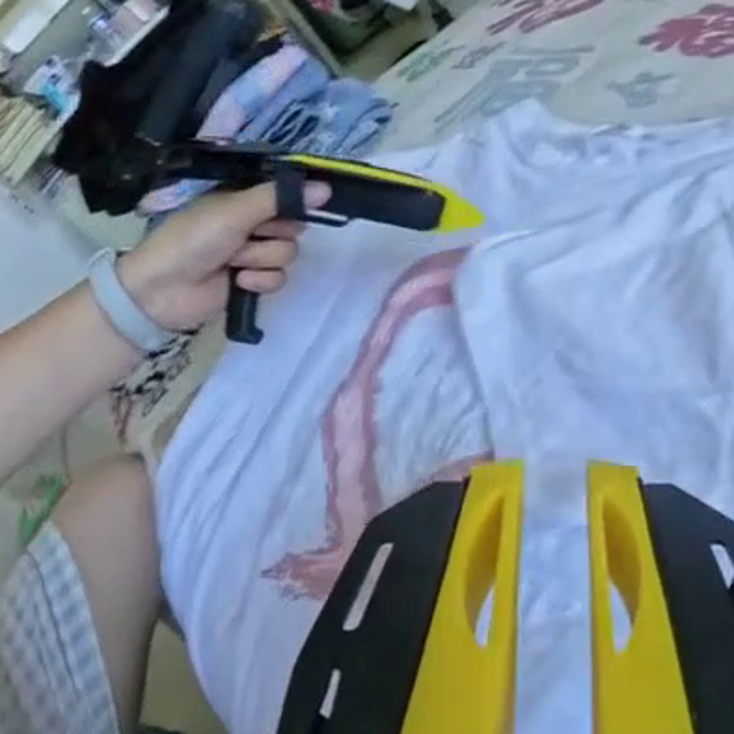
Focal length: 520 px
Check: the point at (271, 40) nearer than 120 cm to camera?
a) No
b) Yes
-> b
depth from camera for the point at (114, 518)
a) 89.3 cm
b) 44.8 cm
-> b
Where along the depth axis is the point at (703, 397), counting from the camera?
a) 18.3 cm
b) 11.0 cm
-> a
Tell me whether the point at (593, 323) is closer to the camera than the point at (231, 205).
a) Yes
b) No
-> a
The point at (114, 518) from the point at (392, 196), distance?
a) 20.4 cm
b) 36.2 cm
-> b
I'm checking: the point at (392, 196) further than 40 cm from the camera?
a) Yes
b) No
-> b
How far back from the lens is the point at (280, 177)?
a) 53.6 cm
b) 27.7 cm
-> b
